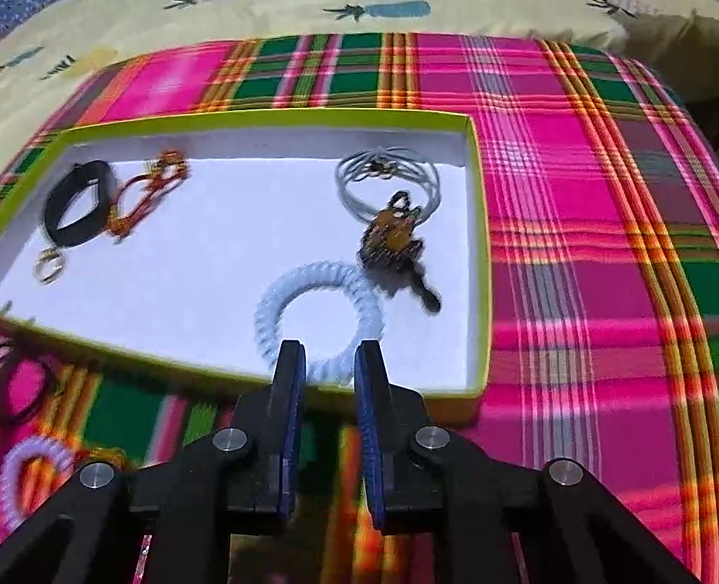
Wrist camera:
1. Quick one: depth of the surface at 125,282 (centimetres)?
about 20.1 cm
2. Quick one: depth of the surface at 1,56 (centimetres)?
about 74.1 cm
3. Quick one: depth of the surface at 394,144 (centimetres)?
about 22.7 cm
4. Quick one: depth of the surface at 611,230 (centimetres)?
about 20.1 cm
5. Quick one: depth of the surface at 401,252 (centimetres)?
about 17.5 cm
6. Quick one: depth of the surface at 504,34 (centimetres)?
about 49.6 cm
